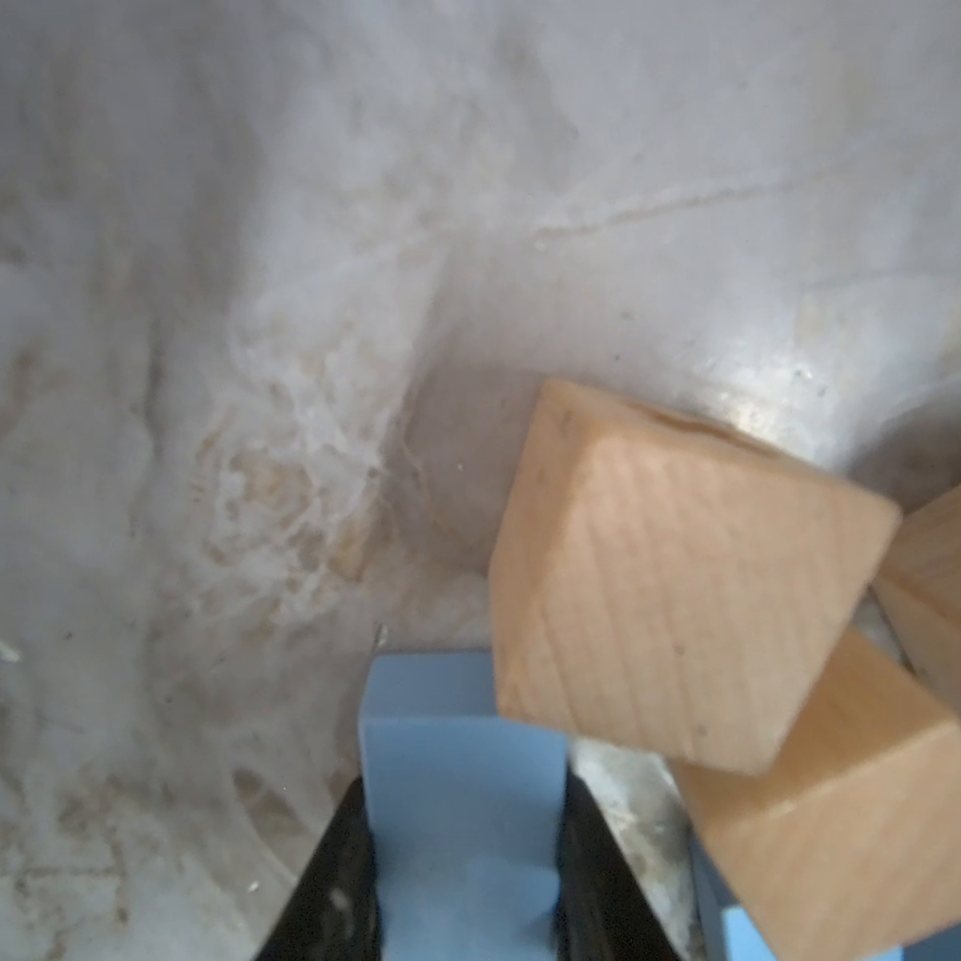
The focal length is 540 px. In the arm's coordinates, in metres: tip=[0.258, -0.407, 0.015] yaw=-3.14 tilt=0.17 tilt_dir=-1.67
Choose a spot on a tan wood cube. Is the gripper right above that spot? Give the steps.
Tan wood cube: pixel (684, 583)
Spot straight below the gripper: (471, 799)
Gap right in the picture ≈ 0.018 m
Gap up in the picture ≈ 0.055 m
Picture right, in the arm's axes = (cos(yaw), sin(yaw)) = (cos(-3.14), sin(-3.14)) = (-1.000, -0.002)
Picture up, in the arm's axes = (-sin(yaw), cos(yaw)) = (0.002, -1.000)
Move = gap right × picture right + gap up × picture up = 0.018 × (-1.000, -0.002) + 0.055 × (0.002, -1.000) = (-0.018, -0.055) m
Goal = tip + move = (0.258, -0.407) + (-0.018, -0.055) = (0.240, -0.462) m
Length of the move = √((-0.018)² + (-0.055)²) = 0.058 m
Lined up (within 0.02 m)? 0.058 ≥ 0.02, so no
